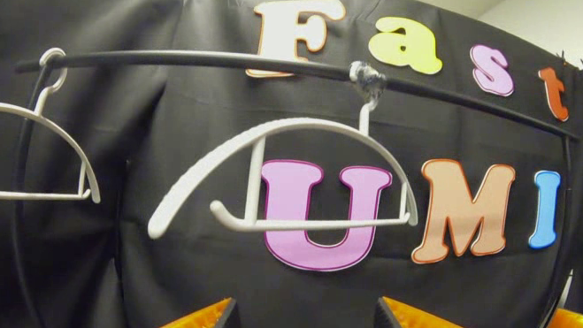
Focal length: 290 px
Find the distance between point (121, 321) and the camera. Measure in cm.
49.6

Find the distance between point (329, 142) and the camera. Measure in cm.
66.2

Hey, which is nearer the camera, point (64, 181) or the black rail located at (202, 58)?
black rail located at (202, 58)

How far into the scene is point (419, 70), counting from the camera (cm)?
69.2

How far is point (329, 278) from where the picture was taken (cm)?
59.6

